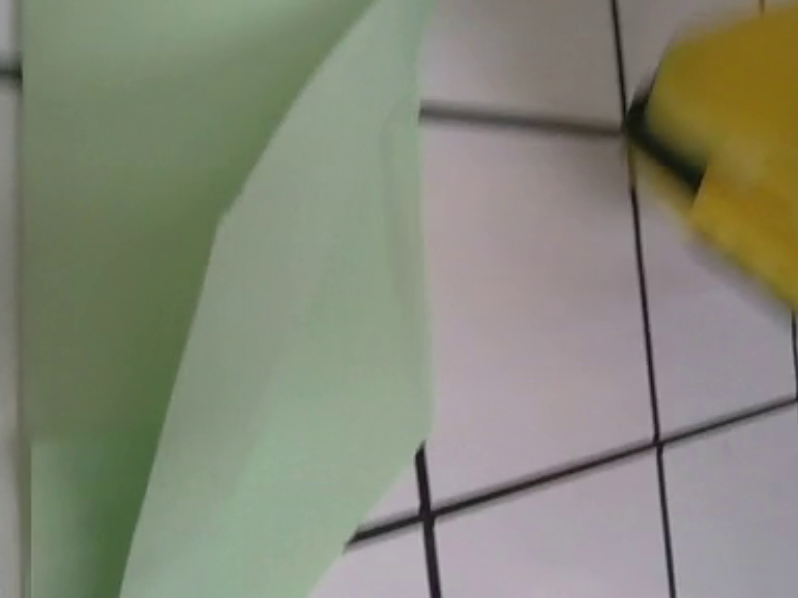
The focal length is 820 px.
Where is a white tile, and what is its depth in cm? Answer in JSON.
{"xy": [528, 219], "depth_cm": 23.0}
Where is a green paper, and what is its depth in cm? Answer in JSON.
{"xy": [229, 345], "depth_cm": 17.1}
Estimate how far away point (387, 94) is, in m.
0.200
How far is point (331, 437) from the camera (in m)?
0.187
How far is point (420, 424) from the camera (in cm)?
20.3
